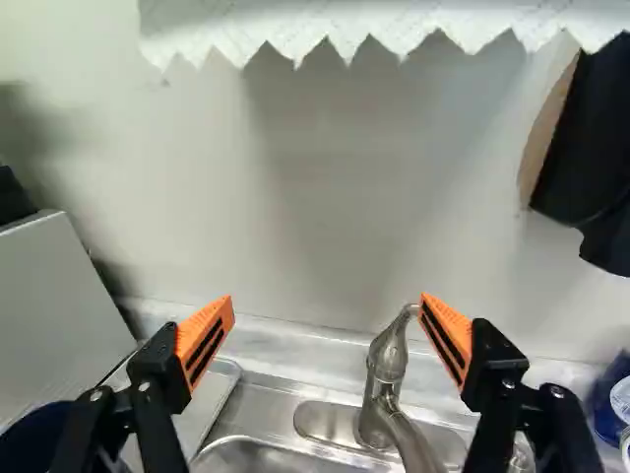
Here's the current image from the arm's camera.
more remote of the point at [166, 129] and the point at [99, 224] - the point at [99, 224]
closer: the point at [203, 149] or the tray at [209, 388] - the point at [203, 149]
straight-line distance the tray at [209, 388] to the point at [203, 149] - 40.4cm
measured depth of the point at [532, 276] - 30.7cm
